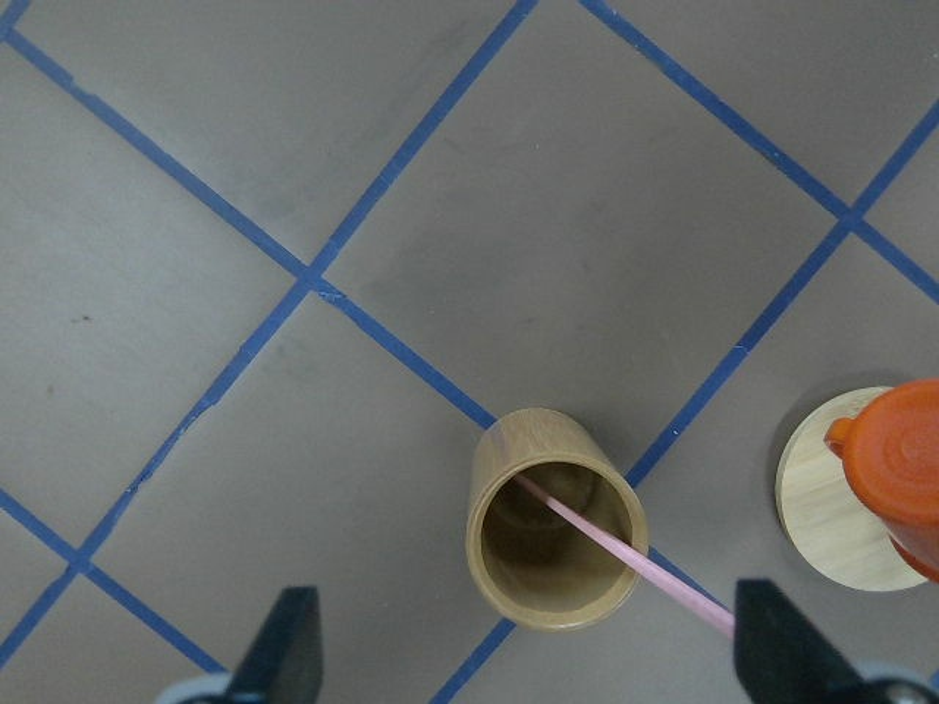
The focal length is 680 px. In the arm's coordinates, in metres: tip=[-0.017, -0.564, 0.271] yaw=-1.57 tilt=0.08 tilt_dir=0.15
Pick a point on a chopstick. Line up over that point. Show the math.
Chopstick: pixel (633, 555)
Spot straight below the gripper: (505, 480)
Offset right in the picture ≈ 0.056 m
Offset up in the picture ≈ -0.033 m
Picture right, in the arm's axes = (cos(yaw), sin(yaw)) = (cos(-1.57), sin(-1.57)) = (0.001, -1.000)
Picture up, in the arm's axes = (-sin(yaw), cos(yaw)) = (1.000, 0.001)
Move = offset right * picture right + offset up * picture up = 0.056 * (0.001, -1.000) + (-0.033) * (1.000, 0.001) = (-0.033, -0.056) m
Target = tip + move = (-0.017, -0.564) + (-0.033, -0.056) = (-0.050, -0.620) m
Length of the move = sqrt((-0.033)^2 + (-0.056)^2) = 0.065 m
Already lined up (within 0.02 m)? 0.065 >= 0.02, so no
